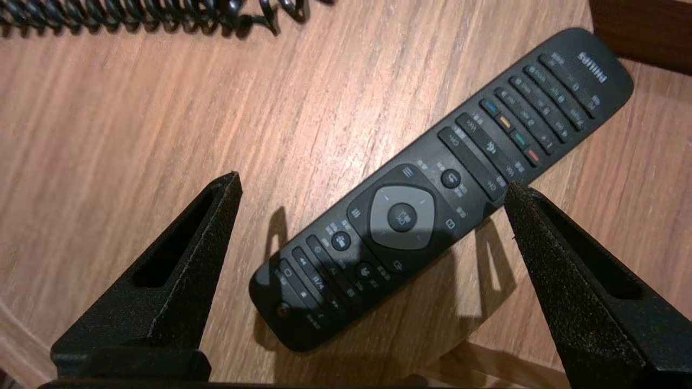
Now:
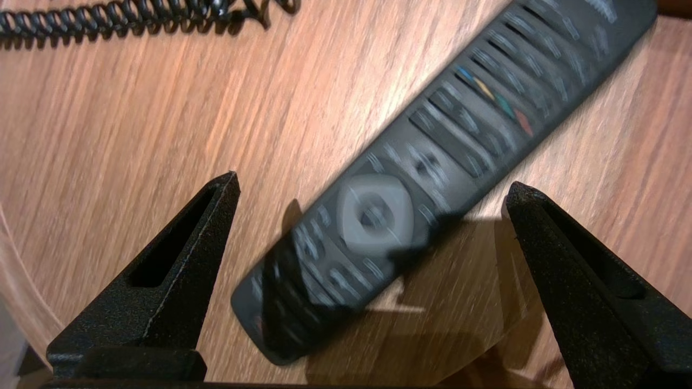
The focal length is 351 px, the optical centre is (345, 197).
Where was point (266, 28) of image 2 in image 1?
[275, 34]
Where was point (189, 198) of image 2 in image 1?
[193, 197]
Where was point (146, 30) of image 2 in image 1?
[142, 27]
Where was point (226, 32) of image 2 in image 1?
[233, 35]
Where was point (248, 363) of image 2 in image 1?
[266, 356]
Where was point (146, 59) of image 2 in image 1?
[143, 56]
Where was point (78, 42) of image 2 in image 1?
[56, 34]
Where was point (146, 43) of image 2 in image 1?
[143, 40]
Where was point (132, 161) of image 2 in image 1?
[128, 160]
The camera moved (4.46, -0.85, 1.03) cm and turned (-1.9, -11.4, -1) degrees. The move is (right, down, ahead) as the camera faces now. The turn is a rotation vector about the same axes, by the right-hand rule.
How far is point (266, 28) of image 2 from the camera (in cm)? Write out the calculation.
Match in image 1: (275, 34)
Lens distortion: small
Without the rotation = (275, 34) rotated by (1.9, 11.4, 1) degrees = (348, 22)
Shift in x = 348 − 266 = 82 px
Pixels from centre = 348 − 345 = 3 px
Depth = (focal length × move right − pixels from centre × move ahead) / shift = (351 × 4.46 − 3 × 1.03) / 82 = (1565.46 − 3.09) / 82 = 1562.37 / 82 = 19.1 cm
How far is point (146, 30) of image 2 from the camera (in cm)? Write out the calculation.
Match in image 1: (142, 27)
Lens distortion: small
Without the rotation = (142, 27) rotated by (1.9, 11.4, 1) degrees = (227, 25)
Shift in x = 227 − 146 = 81 px
Pixels from centre = 227 − 345 = -118 px
Depth = (focal length × move right − pixels from centre × move ahead) / shift = (351 × 4.46 − (-118) × 1.03) / 81 = (1565.46 − (-121.54)) / 81 = 1687 / 81 = 20.8 cm
